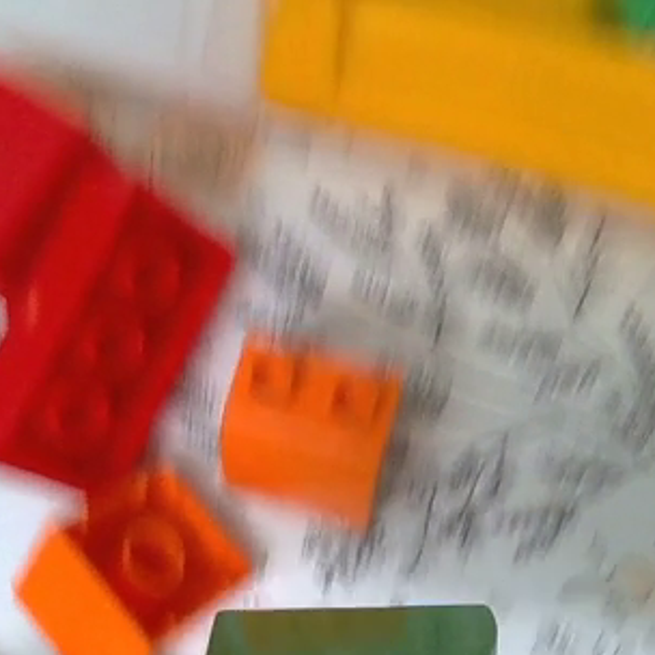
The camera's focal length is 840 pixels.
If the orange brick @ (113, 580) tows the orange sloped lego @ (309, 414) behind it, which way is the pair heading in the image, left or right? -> left
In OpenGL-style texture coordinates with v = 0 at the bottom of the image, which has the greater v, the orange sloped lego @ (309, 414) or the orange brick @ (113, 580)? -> the orange sloped lego
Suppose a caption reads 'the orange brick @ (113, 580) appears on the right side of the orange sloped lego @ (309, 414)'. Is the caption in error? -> yes
